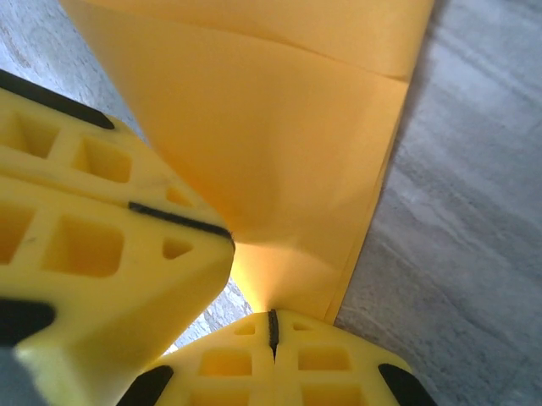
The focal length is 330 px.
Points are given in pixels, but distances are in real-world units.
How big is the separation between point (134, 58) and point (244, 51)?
0.037m

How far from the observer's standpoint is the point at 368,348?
6.9cm

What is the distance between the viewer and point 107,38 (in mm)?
87

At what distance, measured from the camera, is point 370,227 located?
65 mm

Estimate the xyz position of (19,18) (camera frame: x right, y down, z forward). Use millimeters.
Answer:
(-101, -74, 131)

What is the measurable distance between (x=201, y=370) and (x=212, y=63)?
0.206 ft

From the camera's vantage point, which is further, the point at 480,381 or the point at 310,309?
the point at 310,309

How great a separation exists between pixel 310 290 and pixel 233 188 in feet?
0.102

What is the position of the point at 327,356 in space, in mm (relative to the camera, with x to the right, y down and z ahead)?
(12, 33, 72)

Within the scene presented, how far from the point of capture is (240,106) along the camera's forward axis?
0.227ft

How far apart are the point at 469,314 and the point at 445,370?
0.016 m

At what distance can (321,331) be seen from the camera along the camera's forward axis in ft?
0.251

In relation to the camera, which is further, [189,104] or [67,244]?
[189,104]

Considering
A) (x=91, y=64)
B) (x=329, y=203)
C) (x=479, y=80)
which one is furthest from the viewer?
(x=91, y=64)

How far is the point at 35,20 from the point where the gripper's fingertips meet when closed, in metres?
0.140

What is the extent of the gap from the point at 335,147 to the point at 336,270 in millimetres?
28

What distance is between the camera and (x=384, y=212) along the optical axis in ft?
0.203

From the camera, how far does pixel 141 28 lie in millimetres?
79

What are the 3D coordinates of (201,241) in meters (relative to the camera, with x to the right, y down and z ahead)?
(-0.014, 0.007, 0.064)

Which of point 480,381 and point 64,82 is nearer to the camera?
point 480,381

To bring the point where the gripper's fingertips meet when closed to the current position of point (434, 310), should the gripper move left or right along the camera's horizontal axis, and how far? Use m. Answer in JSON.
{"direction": "right", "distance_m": 0.030}

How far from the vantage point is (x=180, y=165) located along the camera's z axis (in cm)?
8.9

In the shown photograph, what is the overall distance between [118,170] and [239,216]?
3.0cm

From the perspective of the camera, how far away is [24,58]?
0.143m

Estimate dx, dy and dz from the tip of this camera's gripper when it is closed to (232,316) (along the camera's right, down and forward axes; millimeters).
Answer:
(-14, 3, 17)

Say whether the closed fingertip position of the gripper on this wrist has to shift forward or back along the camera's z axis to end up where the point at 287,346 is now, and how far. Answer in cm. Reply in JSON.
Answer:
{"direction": "back", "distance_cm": 2.3}

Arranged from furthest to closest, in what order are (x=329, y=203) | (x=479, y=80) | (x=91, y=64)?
(x=91, y=64)
(x=329, y=203)
(x=479, y=80)
